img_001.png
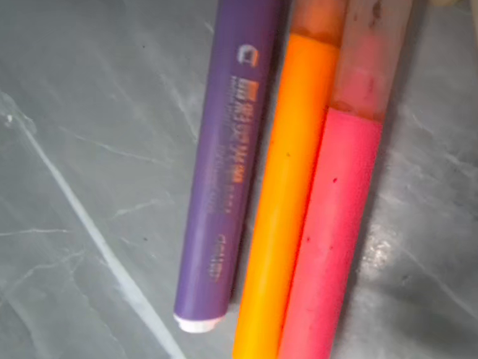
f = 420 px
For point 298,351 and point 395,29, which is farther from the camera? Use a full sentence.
Between point 298,351 and point 395,29, the greater distance from the camera belongs to point 298,351.
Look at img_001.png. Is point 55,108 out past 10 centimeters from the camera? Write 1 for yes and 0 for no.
1
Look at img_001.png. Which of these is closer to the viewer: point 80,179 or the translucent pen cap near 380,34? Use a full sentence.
Between point 80,179 and the translucent pen cap near 380,34, the one that comes first in depth is the translucent pen cap near 380,34.
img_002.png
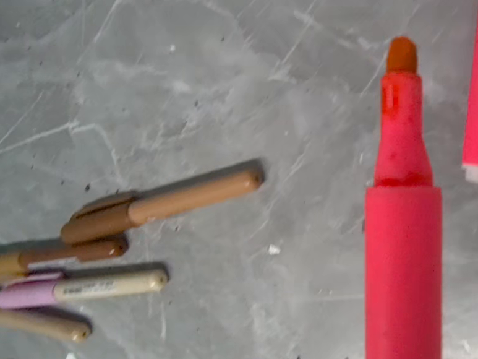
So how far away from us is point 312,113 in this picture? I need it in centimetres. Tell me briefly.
Point 312,113 lies at roughly 19.0 centimeters from the camera.
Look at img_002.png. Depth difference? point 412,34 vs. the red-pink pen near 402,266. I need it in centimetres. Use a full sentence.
Measured from the camera, point 412,34 sits behind the red-pink pen near 402,266 by 9.0 centimeters.
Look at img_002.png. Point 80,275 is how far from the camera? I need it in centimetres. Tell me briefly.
The scene depth at point 80,275 is 30.1 centimeters.
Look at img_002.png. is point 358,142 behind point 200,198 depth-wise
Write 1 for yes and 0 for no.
0
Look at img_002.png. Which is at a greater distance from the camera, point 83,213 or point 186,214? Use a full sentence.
Of point 83,213 and point 186,214, the camera is farther from point 83,213.
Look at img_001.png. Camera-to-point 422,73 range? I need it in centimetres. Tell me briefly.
The camera is separated from point 422,73 by 10.6 centimeters.
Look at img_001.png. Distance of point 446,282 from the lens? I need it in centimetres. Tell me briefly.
The depth of point 446,282 is 11.1 centimeters.
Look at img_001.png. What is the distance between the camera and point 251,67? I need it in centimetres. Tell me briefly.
The range from the camera to point 251,67 is 11.9 centimeters.
